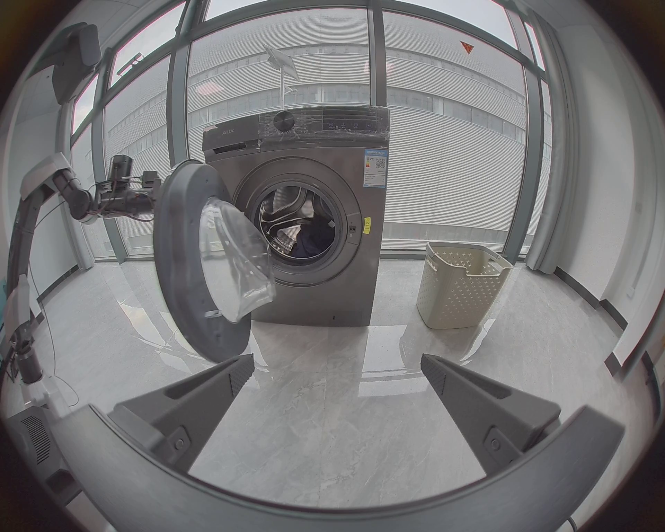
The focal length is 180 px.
(1) What's the distance from my viewpoint to the machine at [306, 214]? No need to be exact.
Solution: 607 mm
(2) What's the distance from my viewpoint to pixel [487, 223]? No need to be exact.
Solution: 1274 mm
(3) What's the distance from my viewpoint to pixel [443, 340]? No need to be exact.
Solution: 700 mm
(4) What's the distance from my viewpoint to pixel [336, 283]? No need to be exact.
Solution: 672 mm
(5) What's the distance from my viewpoint to pixel [352, 332]? No need to be exact.
Solution: 776 mm
(6) What's the distance from my viewpoint to pixel [372, 111]? No need to be exact.
Solution: 392 mm
(7) what depth is pixel [358, 256] at
No need to be exact.
Solution: 614 mm
